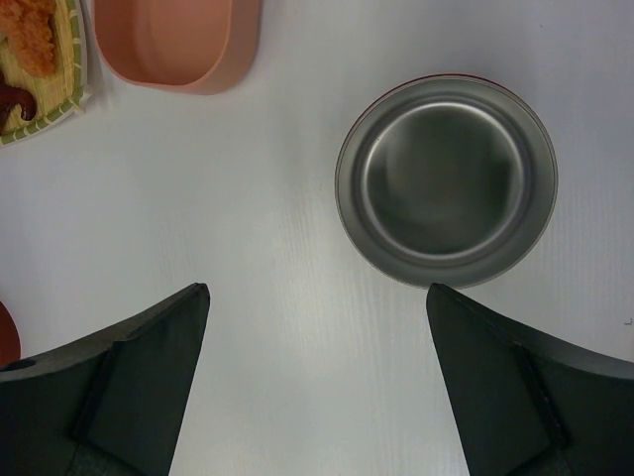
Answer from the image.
### Check which of pixel column 171, row 369 and the pink box seen at column 178, row 45 is farther from the camera.
pink box seen at column 178, row 45

### Along the viewing direction, how far away is the round metal container seen at column 446, row 178? Use meters. No need to be exact. Just the number.
0.24

### Checking: how far is pixel column 380, row 42 from my camera right now? Use meters. No need to be exact. Just the number.
0.24

### Of pixel column 570, row 131 and pixel column 266, row 135, which one is farther from the camera?
pixel column 266, row 135

### What's the straight distance from pixel column 380, row 42 over to the round metal container seen at column 446, row 178? Use meters. No need to be exact. Just the number.
0.10

### Depth difference? pixel column 55, row 302 vs. pixel column 119, row 128. Use meters. No need to be exact. Just the number.
0.06

### If you stretched a string from the pink box seen at column 178, row 45 straight to pixel column 171, row 369, how long would it be? Use meters. No need to be exact. Just the number.
0.25

### Find the real distance, not the image one, between pixel column 19, row 125 and pixel column 119, row 128. Use meters. No need to be exact. Just the number.
0.10

